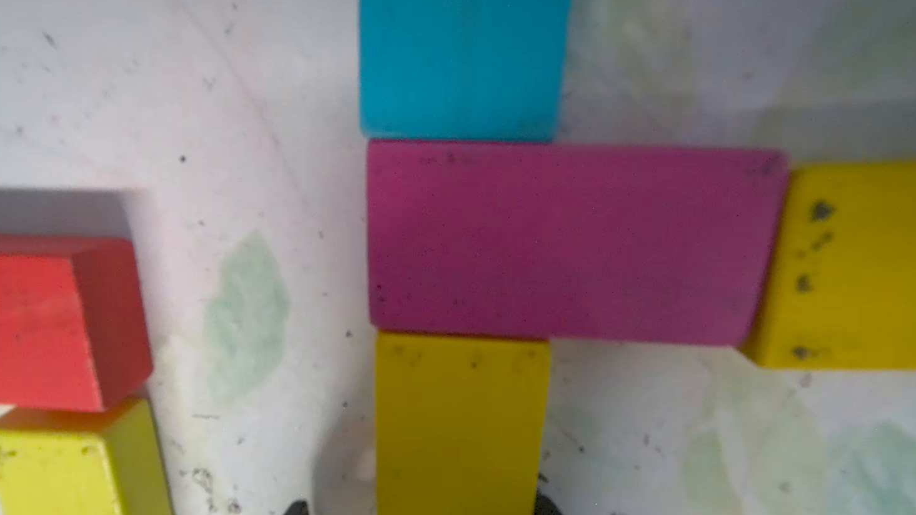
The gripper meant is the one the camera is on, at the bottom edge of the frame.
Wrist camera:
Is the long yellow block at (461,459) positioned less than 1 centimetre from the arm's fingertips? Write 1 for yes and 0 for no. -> 0
